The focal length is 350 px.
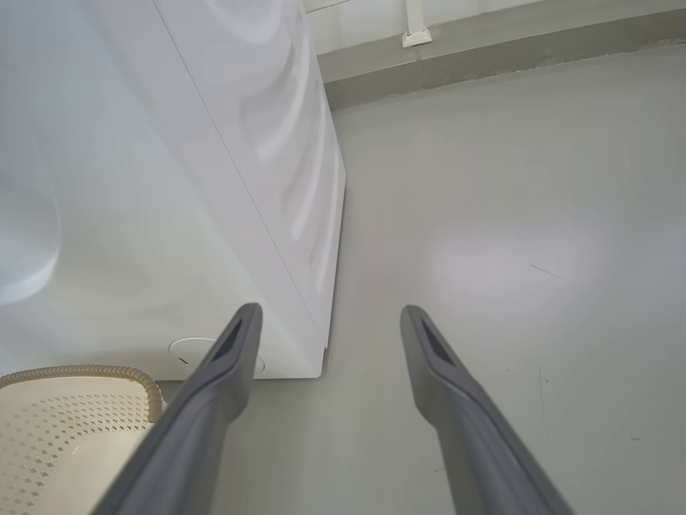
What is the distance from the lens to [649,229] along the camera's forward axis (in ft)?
1.541

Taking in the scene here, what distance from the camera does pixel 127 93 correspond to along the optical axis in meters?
0.159

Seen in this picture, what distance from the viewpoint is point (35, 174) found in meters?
0.208

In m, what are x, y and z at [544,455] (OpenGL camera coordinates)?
(0.184, -0.181, -0.328)

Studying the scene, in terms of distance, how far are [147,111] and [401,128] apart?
2.291ft

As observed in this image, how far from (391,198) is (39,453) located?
0.625m

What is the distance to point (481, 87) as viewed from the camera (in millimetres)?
835

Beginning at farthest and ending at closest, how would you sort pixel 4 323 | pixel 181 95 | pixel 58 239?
pixel 4 323
pixel 58 239
pixel 181 95

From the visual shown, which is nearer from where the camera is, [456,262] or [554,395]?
[554,395]

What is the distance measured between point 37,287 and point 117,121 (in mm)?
232

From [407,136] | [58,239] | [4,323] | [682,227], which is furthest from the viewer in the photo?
[407,136]

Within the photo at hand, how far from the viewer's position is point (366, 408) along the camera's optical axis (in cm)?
39.2

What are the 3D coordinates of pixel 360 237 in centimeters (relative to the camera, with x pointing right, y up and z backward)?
(2.8, 3.4, -58.4)

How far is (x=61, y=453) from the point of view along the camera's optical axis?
0.416 meters

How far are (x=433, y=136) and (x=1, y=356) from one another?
2.665ft

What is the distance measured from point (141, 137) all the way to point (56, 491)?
0.483 m

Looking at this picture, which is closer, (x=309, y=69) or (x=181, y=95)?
(x=181, y=95)

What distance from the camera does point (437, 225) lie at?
56.3 cm

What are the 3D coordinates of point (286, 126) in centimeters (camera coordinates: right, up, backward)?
(-5.9, 13.5, -35.8)

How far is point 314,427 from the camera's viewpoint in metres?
0.388

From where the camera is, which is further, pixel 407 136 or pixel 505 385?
pixel 407 136

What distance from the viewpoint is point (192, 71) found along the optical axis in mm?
205

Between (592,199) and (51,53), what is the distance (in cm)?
62.8
